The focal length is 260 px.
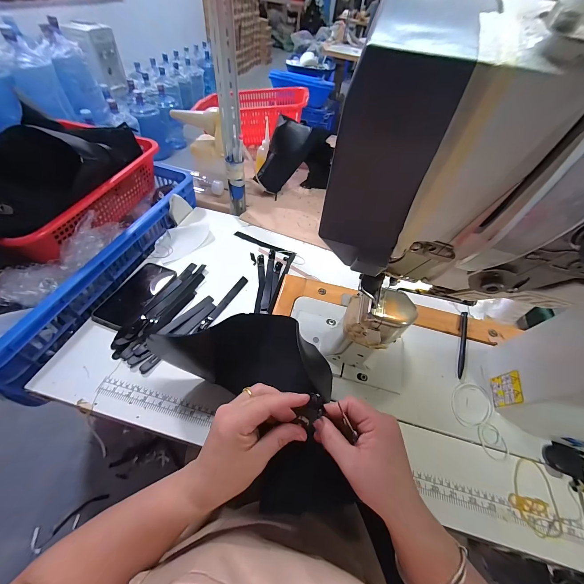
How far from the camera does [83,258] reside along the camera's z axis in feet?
1.582

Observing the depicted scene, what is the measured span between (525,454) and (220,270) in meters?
0.615

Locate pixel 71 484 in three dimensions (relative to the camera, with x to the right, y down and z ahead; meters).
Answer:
(-0.786, 0.687, 0.927)

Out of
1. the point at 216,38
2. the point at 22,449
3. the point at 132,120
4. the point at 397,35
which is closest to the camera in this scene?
the point at 397,35

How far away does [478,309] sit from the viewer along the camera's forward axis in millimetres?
567

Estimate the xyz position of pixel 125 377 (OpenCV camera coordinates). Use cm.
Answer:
(-26.3, 13.5, 41.0)

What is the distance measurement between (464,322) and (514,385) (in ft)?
0.436

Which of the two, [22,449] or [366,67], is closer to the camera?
[366,67]

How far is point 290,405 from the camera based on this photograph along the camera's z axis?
248 millimetres

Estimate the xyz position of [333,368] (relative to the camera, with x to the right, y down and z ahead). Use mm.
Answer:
(70, 129, 440)

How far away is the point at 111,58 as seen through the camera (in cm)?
194.4

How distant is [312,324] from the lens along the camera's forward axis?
482mm

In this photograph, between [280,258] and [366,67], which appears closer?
[366,67]

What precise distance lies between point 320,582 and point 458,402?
1.084ft

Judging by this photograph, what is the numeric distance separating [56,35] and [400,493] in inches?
100.14

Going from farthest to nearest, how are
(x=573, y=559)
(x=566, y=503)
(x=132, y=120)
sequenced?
(x=132, y=120) → (x=566, y=503) → (x=573, y=559)

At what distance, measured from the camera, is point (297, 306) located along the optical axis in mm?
506

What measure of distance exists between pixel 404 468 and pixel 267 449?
13.0 centimetres

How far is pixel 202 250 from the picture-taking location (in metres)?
0.613

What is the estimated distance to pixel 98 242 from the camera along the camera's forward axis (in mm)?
512

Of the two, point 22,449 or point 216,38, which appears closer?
point 216,38

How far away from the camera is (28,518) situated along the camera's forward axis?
0.851 m

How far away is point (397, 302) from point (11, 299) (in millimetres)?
591
